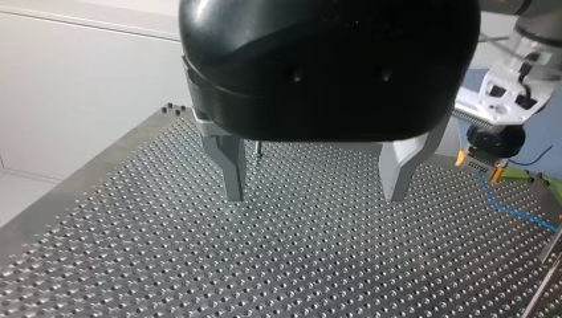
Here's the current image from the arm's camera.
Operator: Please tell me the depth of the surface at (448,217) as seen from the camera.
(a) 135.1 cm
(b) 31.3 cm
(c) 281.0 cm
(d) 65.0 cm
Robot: (d)
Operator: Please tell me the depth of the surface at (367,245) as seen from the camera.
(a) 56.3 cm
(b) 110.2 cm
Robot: (a)
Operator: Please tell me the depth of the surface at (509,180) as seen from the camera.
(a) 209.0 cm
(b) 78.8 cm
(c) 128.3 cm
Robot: (b)
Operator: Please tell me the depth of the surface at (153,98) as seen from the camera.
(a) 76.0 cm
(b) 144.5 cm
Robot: (b)
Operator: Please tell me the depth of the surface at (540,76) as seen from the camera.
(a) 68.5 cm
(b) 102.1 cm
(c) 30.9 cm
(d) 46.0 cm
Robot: (d)
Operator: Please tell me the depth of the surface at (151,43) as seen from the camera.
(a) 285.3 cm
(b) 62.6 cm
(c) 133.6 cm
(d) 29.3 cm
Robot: (c)
